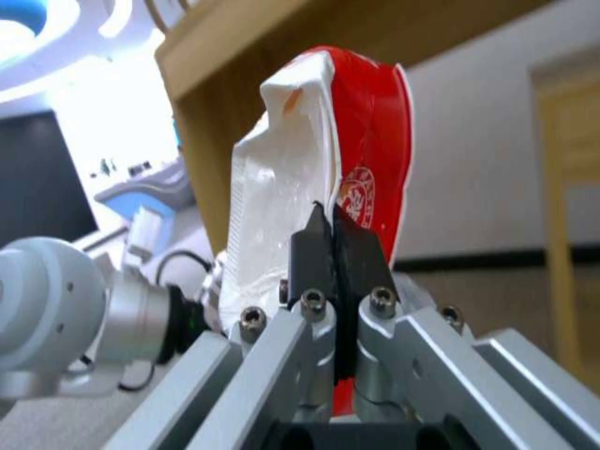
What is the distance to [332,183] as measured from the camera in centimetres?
14.1

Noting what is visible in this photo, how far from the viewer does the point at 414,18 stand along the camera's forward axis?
580 mm

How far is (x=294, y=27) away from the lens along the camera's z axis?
22.52 inches

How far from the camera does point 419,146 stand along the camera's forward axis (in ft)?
3.398

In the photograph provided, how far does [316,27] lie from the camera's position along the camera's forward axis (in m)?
0.585
